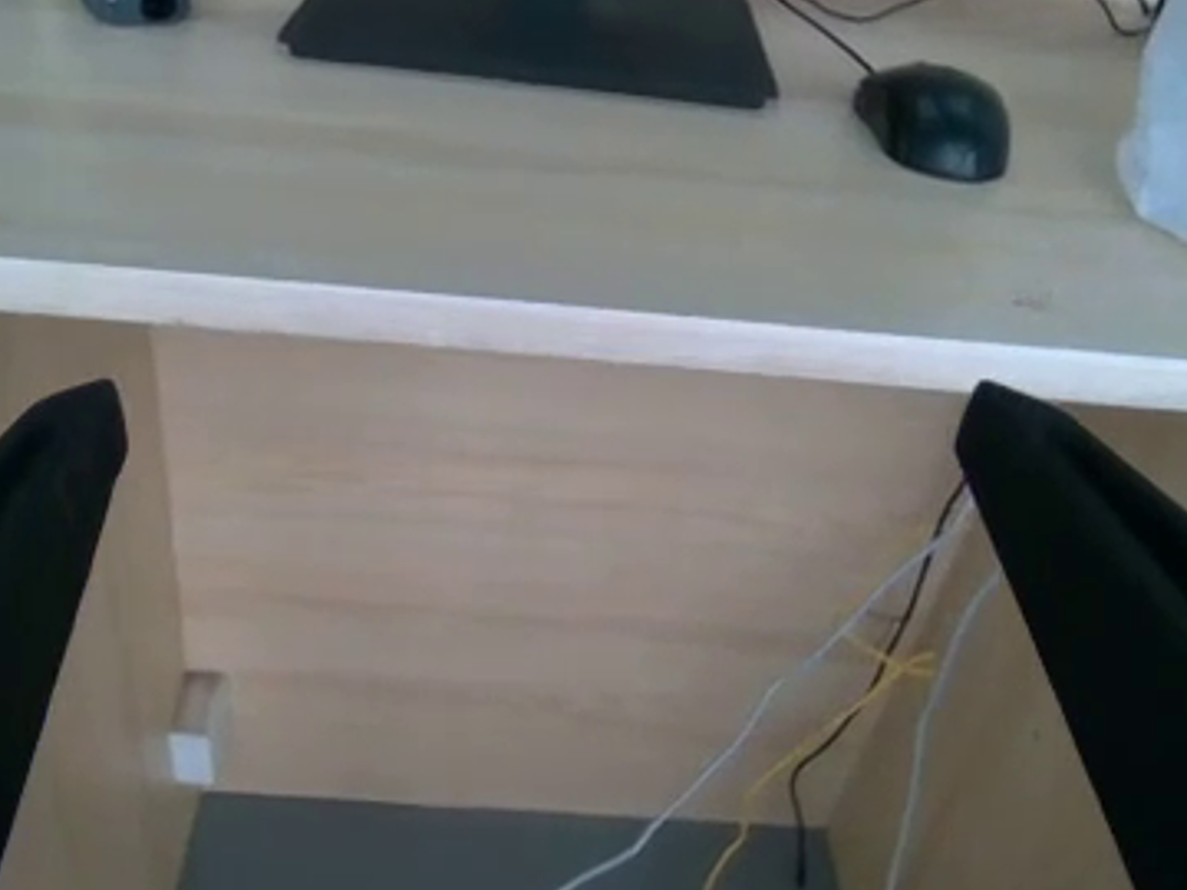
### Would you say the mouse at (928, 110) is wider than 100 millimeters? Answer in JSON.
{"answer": false}

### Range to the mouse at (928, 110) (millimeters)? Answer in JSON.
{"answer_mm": 449}

